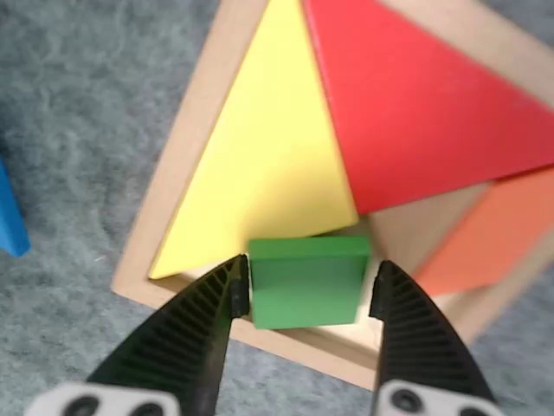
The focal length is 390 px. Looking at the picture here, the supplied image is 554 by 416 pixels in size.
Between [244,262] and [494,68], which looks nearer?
[494,68]

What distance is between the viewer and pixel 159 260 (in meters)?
0.133

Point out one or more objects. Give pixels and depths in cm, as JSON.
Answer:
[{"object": "yellow triangle", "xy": [269, 165], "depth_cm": 11.8}, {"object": "red triangle", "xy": [415, 96], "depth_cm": 11.0}, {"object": "green square", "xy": [307, 290], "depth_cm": 13.0}, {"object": "wooden tray", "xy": [189, 147], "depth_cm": 11.4}]

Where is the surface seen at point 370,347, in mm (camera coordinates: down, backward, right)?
(54, -152, 33)

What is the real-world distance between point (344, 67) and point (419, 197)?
0.046m

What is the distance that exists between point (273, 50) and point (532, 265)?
4.46 inches

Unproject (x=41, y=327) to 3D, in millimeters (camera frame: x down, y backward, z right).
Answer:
(46, -153, -95)

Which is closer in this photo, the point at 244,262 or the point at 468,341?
the point at 244,262

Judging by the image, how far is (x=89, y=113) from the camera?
0.117 meters

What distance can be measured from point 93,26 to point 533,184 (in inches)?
5.33

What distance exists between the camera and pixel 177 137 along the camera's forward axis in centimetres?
11.3

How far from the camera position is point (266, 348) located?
14.9cm

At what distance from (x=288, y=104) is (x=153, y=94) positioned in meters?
0.040

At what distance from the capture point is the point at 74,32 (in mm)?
107

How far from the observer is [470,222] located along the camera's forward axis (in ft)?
0.417

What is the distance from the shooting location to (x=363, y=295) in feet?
0.464

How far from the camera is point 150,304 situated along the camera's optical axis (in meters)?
0.143
